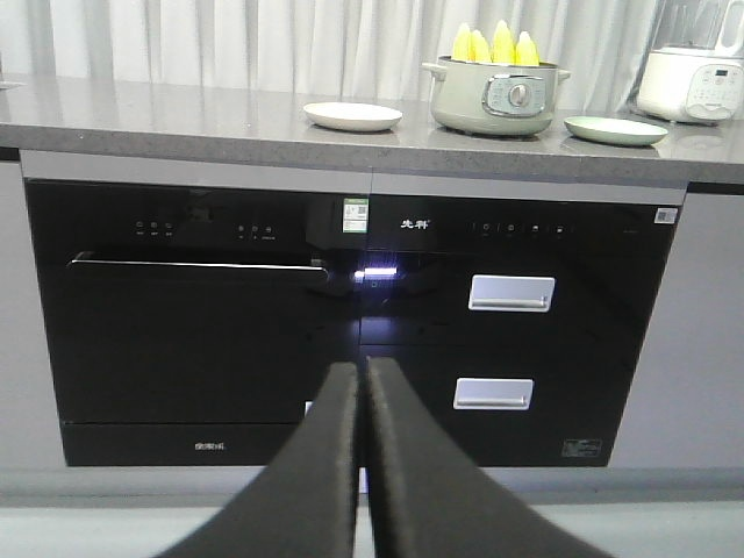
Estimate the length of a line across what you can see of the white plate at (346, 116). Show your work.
True size ≈ 18.8 cm
Edges: (308, 116), (401, 116)
Apparent size = 401 − 308 = 93 px
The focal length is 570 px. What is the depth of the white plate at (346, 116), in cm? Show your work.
Depth = focal length × true size / apparent size = 570 × 18.8 / 93 = 115.2 cm
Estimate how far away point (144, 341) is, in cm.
109.6
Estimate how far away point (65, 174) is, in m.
0.966
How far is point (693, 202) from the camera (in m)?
1.075
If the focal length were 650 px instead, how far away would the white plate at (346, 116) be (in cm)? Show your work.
Depth = focal length × true size / apparent size = 650 × 18.8 / 93 = 131.4 cm
